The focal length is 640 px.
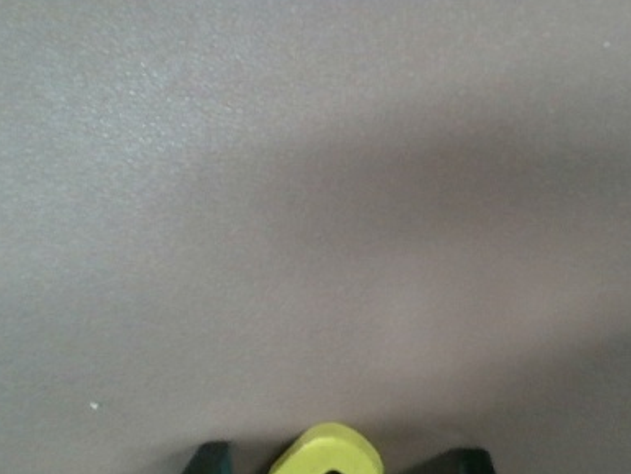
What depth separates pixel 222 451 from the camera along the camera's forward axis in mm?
151

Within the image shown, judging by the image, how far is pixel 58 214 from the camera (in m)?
0.151

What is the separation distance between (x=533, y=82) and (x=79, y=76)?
0.099 m

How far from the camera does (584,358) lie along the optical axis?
0.141 m

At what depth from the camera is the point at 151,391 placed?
6.10 inches

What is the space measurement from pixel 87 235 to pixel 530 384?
10.8 cm

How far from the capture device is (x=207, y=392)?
0.153m

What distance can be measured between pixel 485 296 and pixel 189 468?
0.076 meters

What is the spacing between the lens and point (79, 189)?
0.150 meters

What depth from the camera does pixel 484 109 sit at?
135mm

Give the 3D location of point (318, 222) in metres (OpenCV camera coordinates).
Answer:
(0.001, -0.003, 0.144)

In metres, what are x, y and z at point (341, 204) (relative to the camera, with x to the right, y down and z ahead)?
(0.006, -0.007, 0.142)

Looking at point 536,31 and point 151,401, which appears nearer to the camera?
point 536,31

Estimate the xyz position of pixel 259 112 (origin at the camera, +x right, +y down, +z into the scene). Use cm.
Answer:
(-1.2, -2.7, 14.2)

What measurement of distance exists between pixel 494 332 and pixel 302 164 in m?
0.058

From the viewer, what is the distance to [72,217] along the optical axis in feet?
0.495

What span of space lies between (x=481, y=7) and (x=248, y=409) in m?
0.105

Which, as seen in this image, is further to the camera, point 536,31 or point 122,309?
point 122,309

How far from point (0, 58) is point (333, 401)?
107 mm

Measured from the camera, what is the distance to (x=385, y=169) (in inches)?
5.51
